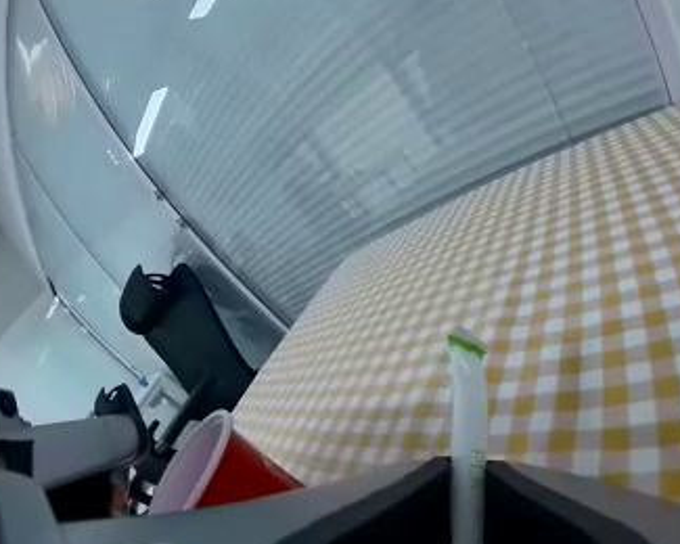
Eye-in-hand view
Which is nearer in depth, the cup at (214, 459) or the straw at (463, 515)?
Measured from the camera, the closer of the cup at (214, 459) and the straw at (463, 515) is the straw.
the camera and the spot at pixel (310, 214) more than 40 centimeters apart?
yes
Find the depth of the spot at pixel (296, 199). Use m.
From the lens, the spot at pixel (296, 199) is about 0.699 meters away.
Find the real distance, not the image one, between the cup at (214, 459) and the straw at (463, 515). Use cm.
The direct distance between the cup at (214, 459) and the straw at (463, 515) works out to 10.3 centimeters.
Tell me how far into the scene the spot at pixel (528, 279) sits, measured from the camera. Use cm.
In camera coordinates, the spot at pixel (528, 279) has a depth of 18.6 centimeters.
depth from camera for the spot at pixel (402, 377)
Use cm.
From where the picture was taken, the spot at pixel (402, 377) is about 20.6 centimeters away.
